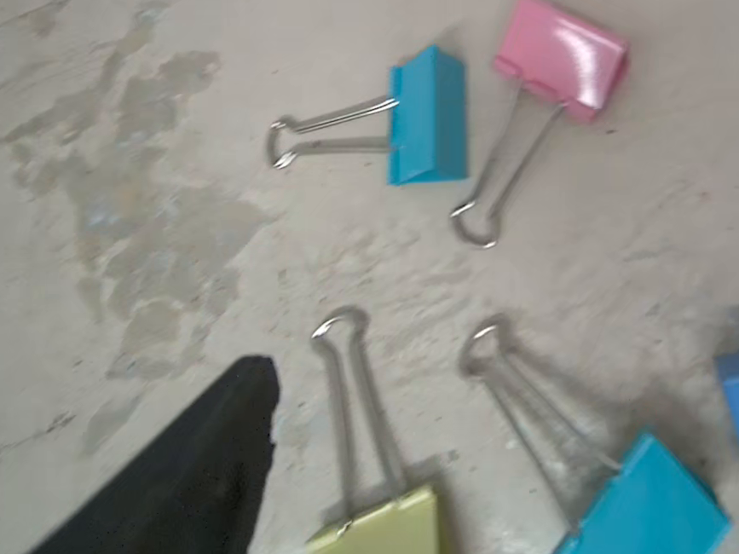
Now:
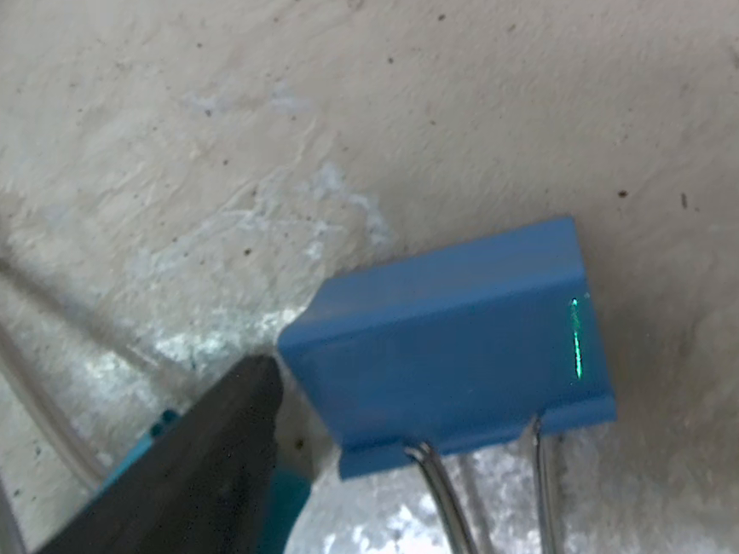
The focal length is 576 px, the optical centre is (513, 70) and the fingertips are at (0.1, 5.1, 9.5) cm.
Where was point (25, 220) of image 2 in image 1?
[526, 323]
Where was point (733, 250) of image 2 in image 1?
out of view
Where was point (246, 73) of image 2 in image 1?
[646, 238]
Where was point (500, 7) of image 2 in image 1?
out of view
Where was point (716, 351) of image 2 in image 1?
out of view
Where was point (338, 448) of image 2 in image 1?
out of view
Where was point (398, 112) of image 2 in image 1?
[737, 259]
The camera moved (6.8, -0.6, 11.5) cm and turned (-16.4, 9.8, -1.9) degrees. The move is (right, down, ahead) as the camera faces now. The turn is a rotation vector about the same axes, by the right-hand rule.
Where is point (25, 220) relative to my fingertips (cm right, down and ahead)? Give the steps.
Match in image 1: (526, 323)
Lens distortion: small
Without the rotation = (526, 323) rotated by (16.4, -9.8, 1.9) degrees = (424, 144)
Disparity in x = 424 - 25 = 399 px
Pixels from centre = 424 - 513 = -89 px
Depth = (focal length × move right - pixels from centre × move ahead) / disparity = (576 × 6.8 - (-89) × 11.5) / 399 = (3916.8 - (-1023.5)) / 399 = 4940.3 / 399 = 12.4 cm
Right of the camera ≈ -10.6 cm
Down from the camera ≈ 3.0 cm
From the fingertips = (right, down, depth) - fingertips = (-10.6, 3.0, 12.4) - (0.1, 5.1, 9.5) = (-10.7, -2.1, 2.9) cm
Between the fingers? no
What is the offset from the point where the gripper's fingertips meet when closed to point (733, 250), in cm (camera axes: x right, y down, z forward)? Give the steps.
Match in image 1: out of view, so can't triangulate
Depth ≈ 11.4 cm
Right of the camera ≈ 4.4 cm
Down from the camera ≈ 3.3 cm
From the fingertips = (right, down, depth) - fingertips = (4.4, 3.3, 11.4) - (0.1, 5.1, 9.5) = (4.3, -1.8, 1.9) cm
Between the fingers? no
